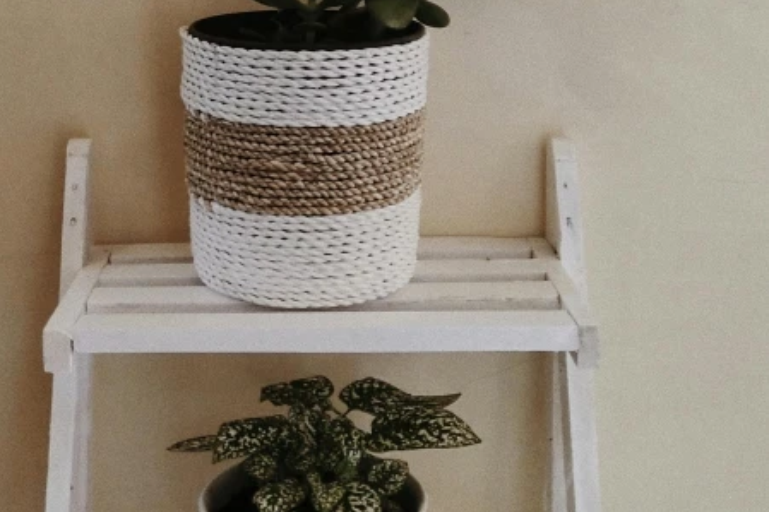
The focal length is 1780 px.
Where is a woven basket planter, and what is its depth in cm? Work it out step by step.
Position in the image: (305, 166)
Opposite edges: (292, 50), (312, 303)
Size in the image = sqrt((312 - 292)^2 + (303 - 50)^2) = 254 px
True size ≈ 16.2 cm
Distance = focal length * true size / size in the image = 1780 * 16.2 / 254 = 113.5 cm
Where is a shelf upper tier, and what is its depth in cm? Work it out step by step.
Position in the image: (399, 321)
Opposite edges: (50, 321), (584, 305)
Size in the image = sqrt((584 - 50)^2 + (321 - 305)^2) = 534 px
True size ≈ 34.6 cm
Distance = focal length * true size / size in the image = 1780 * 34.6 / 534 = 115.3 cm
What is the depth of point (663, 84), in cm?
126.7
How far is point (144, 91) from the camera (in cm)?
126.5
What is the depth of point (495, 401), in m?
1.305
